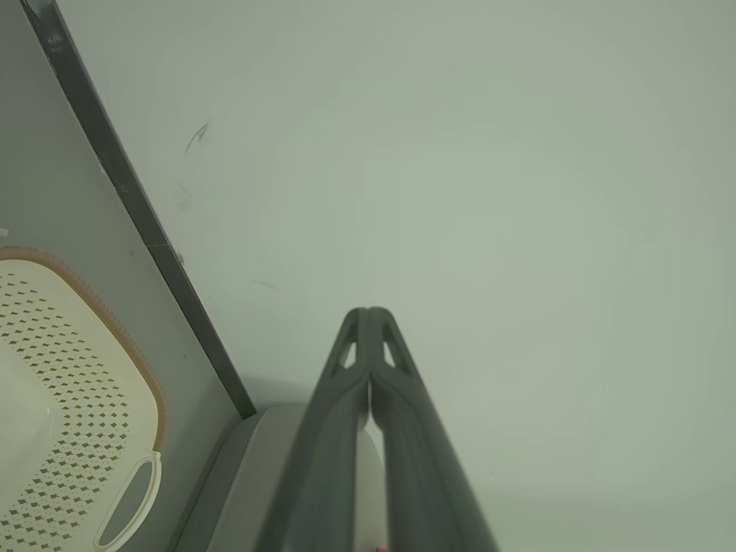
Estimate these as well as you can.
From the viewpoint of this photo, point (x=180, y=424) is 0.664 m away.
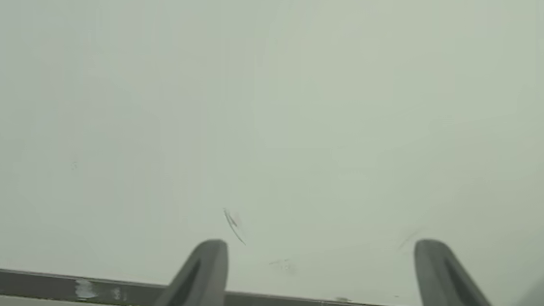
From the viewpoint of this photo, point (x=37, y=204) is 0.601 m away.
